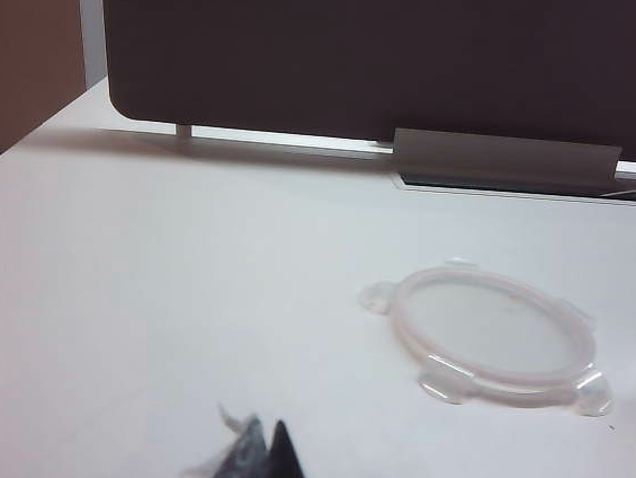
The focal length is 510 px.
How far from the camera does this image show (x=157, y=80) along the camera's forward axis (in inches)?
28.58

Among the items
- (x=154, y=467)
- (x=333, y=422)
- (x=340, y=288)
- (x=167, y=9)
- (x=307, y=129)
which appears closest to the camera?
(x=154, y=467)

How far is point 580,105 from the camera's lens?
79.9 cm

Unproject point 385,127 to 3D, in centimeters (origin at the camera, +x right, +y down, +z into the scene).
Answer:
(10.5, -17.2, 79.2)

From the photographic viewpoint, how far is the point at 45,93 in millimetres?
1819

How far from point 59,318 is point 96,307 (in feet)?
0.086

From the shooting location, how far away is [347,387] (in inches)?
13.58

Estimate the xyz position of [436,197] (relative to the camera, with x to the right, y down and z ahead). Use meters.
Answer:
(0.158, -0.055, 0.682)

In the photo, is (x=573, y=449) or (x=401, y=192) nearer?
(x=573, y=449)

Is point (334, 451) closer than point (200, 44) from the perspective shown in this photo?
Yes

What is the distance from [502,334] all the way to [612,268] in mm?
216

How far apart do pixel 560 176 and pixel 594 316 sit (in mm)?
422

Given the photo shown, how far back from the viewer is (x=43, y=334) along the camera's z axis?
1.182ft

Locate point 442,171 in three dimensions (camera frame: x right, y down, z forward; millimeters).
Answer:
(192, -103, 786)

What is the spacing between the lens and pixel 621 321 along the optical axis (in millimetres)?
457

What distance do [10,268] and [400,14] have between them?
1.862 ft

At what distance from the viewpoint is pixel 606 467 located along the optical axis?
30.9 cm

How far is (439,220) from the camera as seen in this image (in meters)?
0.616

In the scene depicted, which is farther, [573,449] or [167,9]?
[167,9]

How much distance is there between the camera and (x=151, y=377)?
0.334 meters

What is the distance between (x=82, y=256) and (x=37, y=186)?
178 millimetres

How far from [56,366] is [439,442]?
247 mm

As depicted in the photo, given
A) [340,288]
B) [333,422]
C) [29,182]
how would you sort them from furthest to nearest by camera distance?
[29,182] → [340,288] → [333,422]
